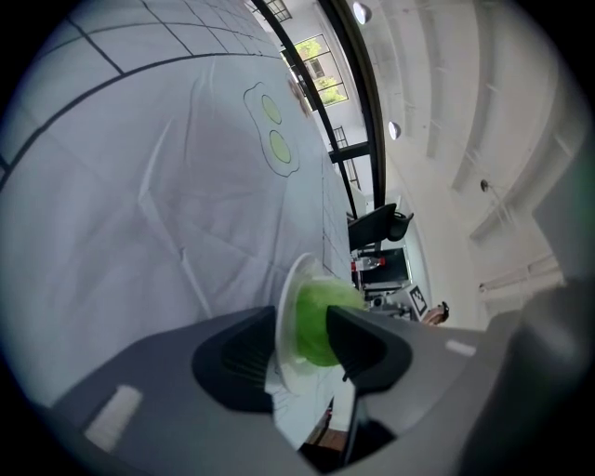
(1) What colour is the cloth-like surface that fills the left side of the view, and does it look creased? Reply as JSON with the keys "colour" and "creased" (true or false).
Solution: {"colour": "white", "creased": true}
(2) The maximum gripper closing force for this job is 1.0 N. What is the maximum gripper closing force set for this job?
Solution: 1.0 N
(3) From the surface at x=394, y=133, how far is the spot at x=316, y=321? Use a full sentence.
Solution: The distance from the surface at x=394, y=133 to the spot at x=316, y=321 is 14.9 feet.
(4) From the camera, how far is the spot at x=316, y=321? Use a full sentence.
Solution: The distance between the camera and the spot at x=316, y=321 comes out to 0.3 feet.
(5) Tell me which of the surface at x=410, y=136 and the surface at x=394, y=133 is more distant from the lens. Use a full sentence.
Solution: Out of the surface at x=410, y=136 and the surface at x=394, y=133, the one further from the camera is the surface at x=410, y=136.
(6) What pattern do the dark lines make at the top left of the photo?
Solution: The dark lines cross to form a grid of squares.
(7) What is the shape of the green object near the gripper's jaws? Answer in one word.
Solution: Round
